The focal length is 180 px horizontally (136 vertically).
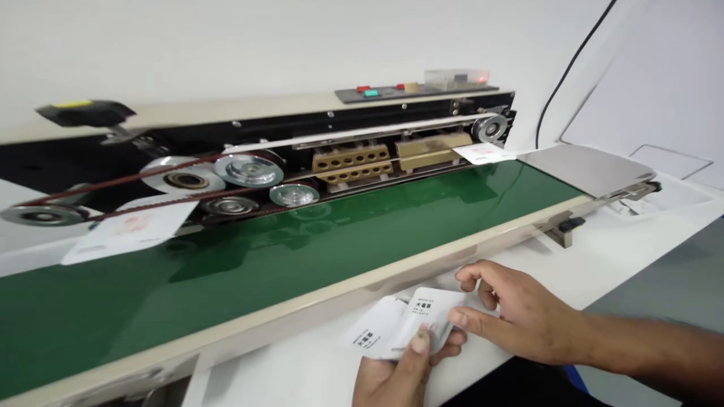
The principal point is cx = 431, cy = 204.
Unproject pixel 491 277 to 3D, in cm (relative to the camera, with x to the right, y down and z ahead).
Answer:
(5.9, 9.6, 17.8)

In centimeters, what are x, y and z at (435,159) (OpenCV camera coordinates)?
(0.5, -8.7, 27.1)

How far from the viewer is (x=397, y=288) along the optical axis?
21.6cm

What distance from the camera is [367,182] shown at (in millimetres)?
263

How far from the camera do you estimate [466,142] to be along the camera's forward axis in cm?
26.1

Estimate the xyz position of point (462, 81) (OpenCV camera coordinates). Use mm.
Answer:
(46, -247, 276)

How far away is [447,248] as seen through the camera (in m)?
0.181

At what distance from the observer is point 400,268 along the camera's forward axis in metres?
0.164

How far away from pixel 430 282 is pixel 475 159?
0.247m

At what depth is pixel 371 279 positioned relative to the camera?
154 millimetres

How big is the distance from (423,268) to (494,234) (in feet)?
0.284

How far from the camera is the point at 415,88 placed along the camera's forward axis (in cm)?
25.5

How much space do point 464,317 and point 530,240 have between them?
0.252 metres

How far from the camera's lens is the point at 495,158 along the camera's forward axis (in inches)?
9.02

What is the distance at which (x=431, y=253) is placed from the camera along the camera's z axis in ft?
0.580
